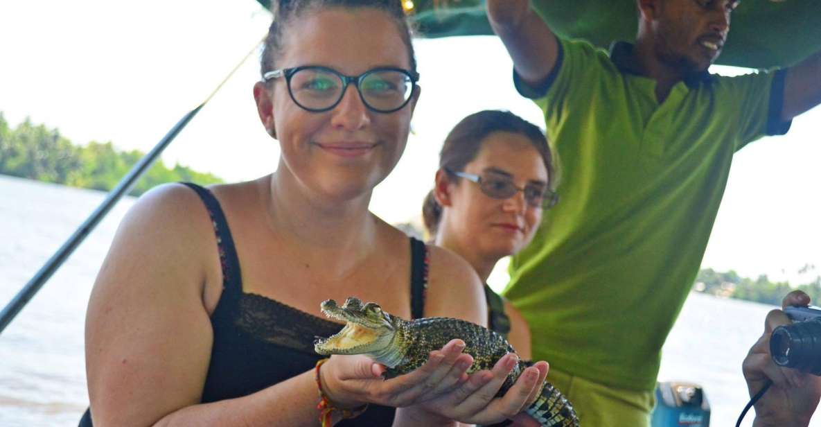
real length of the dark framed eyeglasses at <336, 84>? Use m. 0.16 meters
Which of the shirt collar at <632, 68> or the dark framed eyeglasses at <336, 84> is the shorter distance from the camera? The dark framed eyeglasses
